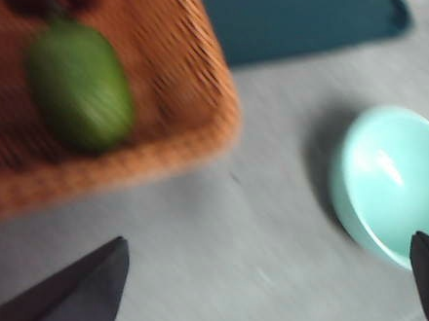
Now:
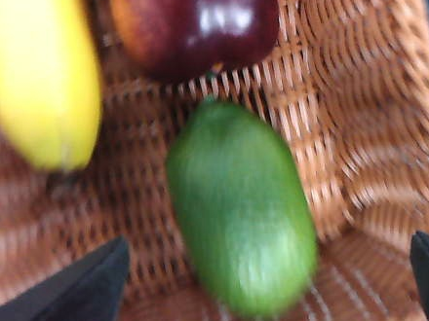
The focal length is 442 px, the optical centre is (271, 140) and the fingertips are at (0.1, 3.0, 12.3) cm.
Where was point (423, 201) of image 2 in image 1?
[201, 83]
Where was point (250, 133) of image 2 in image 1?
[85, 32]
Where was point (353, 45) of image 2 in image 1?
[156, 5]
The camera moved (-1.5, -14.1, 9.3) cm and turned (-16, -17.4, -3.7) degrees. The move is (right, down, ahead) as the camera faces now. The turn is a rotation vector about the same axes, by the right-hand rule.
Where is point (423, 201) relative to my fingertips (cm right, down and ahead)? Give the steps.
In image 1: (201, 83)
Lens distortion: small
With the camera's turn undone = (201, 83) rotated by (16, 17.4, 3.7) degrees = (345, -52)
Disparity in y = -52 - 201 = -253 px
Pixels from centre = -52 - 140 = -192 px
Depth = (focal length · move down - pixels from centre · move ahead) / disparity = (442 · (-14.1) - (-192) · 9.3) / (-253) = (-6232.2 - (-1785.6)) / (-253) = -4446.6 / (-253) = 17.6 cm
Right of the camera = (x - centre x) · depth / focal length = (423 - 271) · 17.6 / 442 = 6.1 cm
Down from the camera = (y - centre y) · depth / focal length = (201 - 140) · 17.6 / 442 = 2.4 cm
Offset = (right, down, depth) - fingertips = (6.1, 2.4, 17.6) - (0.1, 3.0, 12.3) = (6.0, -0.6, 5.3) cm
Would the fingertips close on that exact spot? no
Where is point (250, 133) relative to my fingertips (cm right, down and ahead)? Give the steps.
In image 1: (85, 32)
Lens distortion: small
With the camera's turn undone = (85, 32) rotated by (16, 17.4, 3.7) degrees = (229, -107)
Disparity in y = -107 - 133 = -240 px
Pixels from centre = -107 - 140 = -247 px
Depth = (focal length · move down - pixels from centre · move ahead) / disparity = (442 · (-14.1) - (-247) · 9.3) / (-240) = (-6232.2 - (-2297.1)) / (-240) = -3935.1 / (-240) = 16.4 cm
Right of the camera = (x - centre x) · depth / focal length = (250 - 271) · 16.4 / 442 = -0.8 cm
Down from the camera = (y - centre y) · depth / focal length = (133 - 140) · 16.4 / 442 = -0.3 cm
Offset = (right, down, depth) - fingertips = (-0.8, -0.3, 16.4) - (0.1, 3.0, 12.3) = (-0.9, -3.3, 4.1) cm
Would the fingertips close on that exact spot? no
